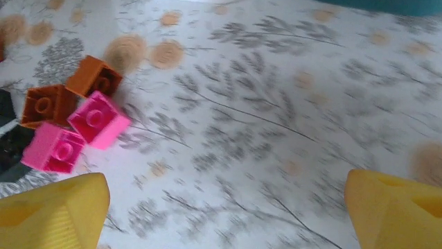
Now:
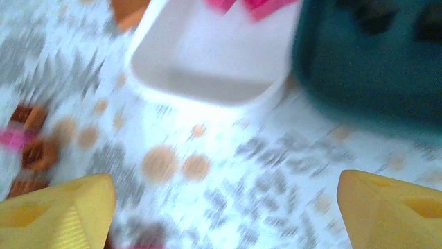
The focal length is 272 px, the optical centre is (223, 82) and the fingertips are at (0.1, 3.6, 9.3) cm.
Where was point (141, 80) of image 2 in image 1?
out of view
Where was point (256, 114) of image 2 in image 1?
out of view
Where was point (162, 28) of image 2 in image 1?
out of view
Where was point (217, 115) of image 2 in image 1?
out of view
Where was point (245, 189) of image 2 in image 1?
[219, 71]
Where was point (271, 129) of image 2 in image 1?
[249, 14]
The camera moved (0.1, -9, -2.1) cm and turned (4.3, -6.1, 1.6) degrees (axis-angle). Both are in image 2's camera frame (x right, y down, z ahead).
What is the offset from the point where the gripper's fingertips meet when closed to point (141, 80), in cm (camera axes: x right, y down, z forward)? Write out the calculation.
In image 1: out of view, so can't triangulate
Depth by eye: about 26.1 cm
Right of the camera = (x - centre x) * depth / focal length = (141 - 223) * 26.1 / 272 = -7.9 cm
Down from the camera = (y - centre y) * depth / focal length = (80 - 82) * 26.1 / 272 = -0.2 cm
Offset = (right, down, depth) - fingertips = (-7.9, -0.2, 26.1) - (0.1, 3.6, 9.3) = (-8.0, -3.8, 16.8) cm
Between the fingers? no
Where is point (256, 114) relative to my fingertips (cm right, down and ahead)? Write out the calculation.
In image 1: out of view, so can't triangulate
Depth by eye: about 26.6 cm
Right of the camera = (x - centre x) * depth / focal length = (256 - 223) * 26.6 / 272 = 3.2 cm
Down from the camera = (y - centre y) * depth / focal length = (114 - 82) * 26.6 / 272 = 3.1 cm
Offset = (right, down, depth) - fingertips = (3.2, 3.1, 26.6) - (0.1, 3.6, 9.3) = (3.1, -0.5, 17.3) cm
Between the fingers? no
